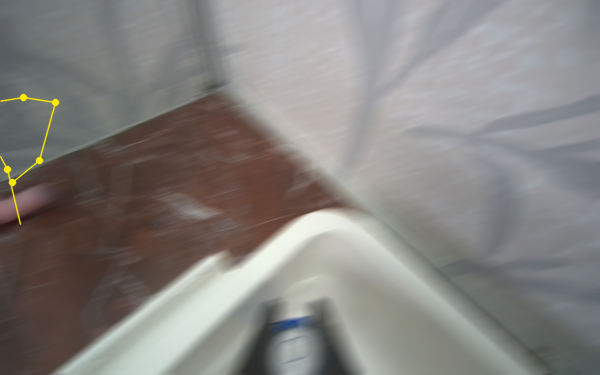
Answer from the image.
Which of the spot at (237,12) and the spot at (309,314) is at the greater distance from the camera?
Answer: spot at (237,12)
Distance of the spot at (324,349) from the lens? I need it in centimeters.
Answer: 6.6
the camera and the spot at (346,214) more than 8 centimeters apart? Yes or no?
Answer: yes
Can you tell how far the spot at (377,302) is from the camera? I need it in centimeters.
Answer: 13.0
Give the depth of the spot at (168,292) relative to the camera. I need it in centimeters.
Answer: 11.3
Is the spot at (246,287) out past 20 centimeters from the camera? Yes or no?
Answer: no
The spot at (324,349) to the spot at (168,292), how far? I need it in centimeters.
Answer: 9.0
